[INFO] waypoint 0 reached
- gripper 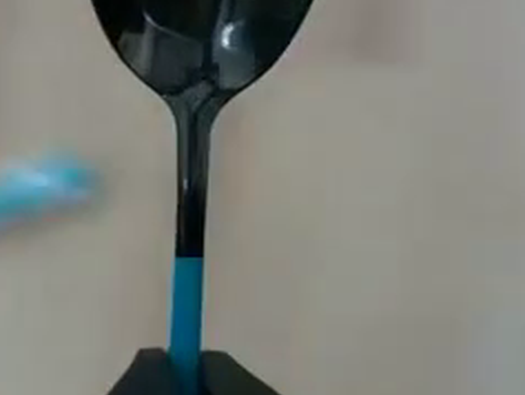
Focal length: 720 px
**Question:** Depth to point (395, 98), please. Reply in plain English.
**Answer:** Point (395, 98) lies at roughly 24 cm from the camera.

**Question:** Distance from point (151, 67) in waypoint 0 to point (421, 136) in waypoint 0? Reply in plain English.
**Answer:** A straight line from point (421, 136) in waypoint 0 to point (151, 67) in waypoint 0 would be 14 cm long.

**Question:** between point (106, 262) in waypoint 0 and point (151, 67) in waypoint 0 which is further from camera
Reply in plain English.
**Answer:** Between point (106, 262) in waypoint 0 and point (151, 67) in waypoint 0, the object deeper in the scene is point (106, 262) in waypoint 0.

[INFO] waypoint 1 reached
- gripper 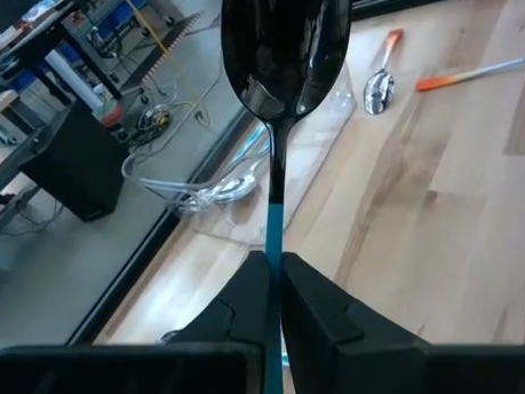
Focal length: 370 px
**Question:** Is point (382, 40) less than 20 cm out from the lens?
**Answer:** No

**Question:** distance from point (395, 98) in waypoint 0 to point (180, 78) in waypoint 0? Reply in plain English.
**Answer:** The estimated distance from point (180, 78) in waypoint 0 to point (395, 98) in waypoint 0 is 15 cm.

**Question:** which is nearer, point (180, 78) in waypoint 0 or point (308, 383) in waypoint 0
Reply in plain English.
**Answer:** Between point (180, 78) in waypoint 0 and point (308, 383) in waypoint 0, the one more in the foreground is point (180, 78) in waypoint 0.

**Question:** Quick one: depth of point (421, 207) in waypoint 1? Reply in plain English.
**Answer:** The distance from the camera to point (421, 207) in waypoint 1 is 32 cm.

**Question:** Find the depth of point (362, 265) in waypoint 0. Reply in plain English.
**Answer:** The estimated depth of point (362, 265) in waypoint 0 from the camera is 22 cm.

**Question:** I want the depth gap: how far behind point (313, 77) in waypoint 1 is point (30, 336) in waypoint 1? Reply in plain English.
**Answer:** The depth of point (30, 336) in waypoint 1 exceeds that of point (313, 77) in waypoint 1 by 183 cm.

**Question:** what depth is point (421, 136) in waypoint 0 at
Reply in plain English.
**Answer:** Relative to the camera, point (421, 136) in waypoint 0 sits at a depth of 23 cm.

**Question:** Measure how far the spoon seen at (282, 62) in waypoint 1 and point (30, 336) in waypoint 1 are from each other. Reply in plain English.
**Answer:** Measured point to point, the spoon seen at (282, 62) in waypoint 1 and point (30, 336) in waypoint 1 are 238 cm apart.

